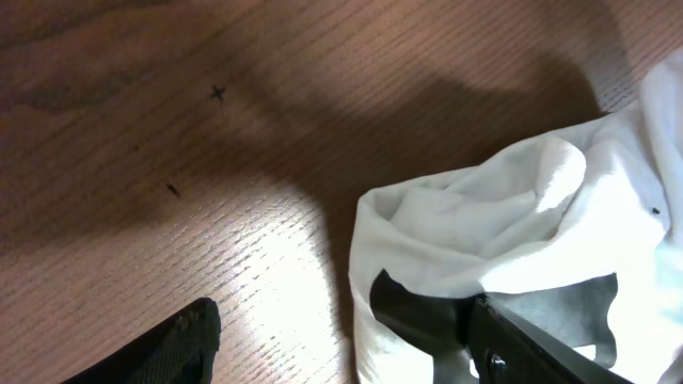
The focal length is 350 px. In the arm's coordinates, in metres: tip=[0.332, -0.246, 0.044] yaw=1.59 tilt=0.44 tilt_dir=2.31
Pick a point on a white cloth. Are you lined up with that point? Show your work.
White cloth: at (539, 220)
Going straight down, the gripper lands at: (301, 252)
Gap right in the image ~ 0.064 m
Gap up in the image ~ 0.023 m
Image right, in the arm's axes = (cos(yaw), sin(yaw)) = (cos(1.59), sin(1.59)) = (-0.019, 1.000)
Image up, in the arm's axes = (-sin(yaw), cos(yaw)) = (-1.000, -0.019)
Move = gap right * image right + gap up * image up = 0.064 * (-0.019, 1.000) + 0.023 * (-1.000, -0.019) = (-0.024, 0.064) m
Target = tip + move = (0.332, -0.246) + (-0.024, 0.064) = (0.308, -0.182) m
Length of the move = sqrt((-0.024)**2 + 0.064**2) = 0.068 m
Lined up (within 0.02 m)? 0.068 >= 0.02, so no
